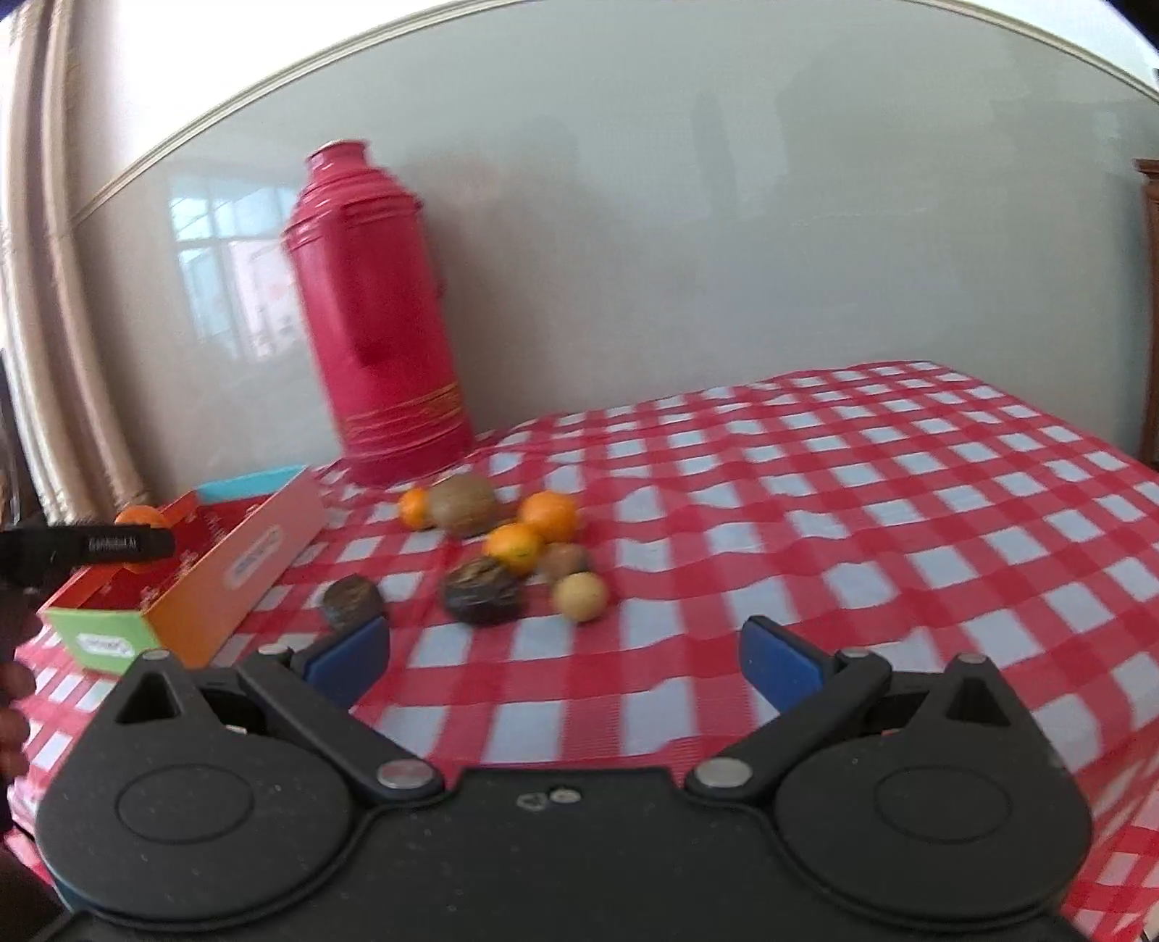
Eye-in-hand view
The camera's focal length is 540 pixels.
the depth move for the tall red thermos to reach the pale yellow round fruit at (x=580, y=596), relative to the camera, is closer
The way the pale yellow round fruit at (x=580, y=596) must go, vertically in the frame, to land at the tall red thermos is up.
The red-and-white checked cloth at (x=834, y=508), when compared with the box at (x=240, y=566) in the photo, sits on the right.
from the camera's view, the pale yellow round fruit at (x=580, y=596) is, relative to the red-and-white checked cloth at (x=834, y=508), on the left.
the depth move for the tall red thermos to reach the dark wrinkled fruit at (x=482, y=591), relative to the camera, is closer
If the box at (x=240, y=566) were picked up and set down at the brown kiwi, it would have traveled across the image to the right.
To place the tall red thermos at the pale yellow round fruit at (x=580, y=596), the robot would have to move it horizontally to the right in the image.
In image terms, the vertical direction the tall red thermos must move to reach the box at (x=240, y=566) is down.
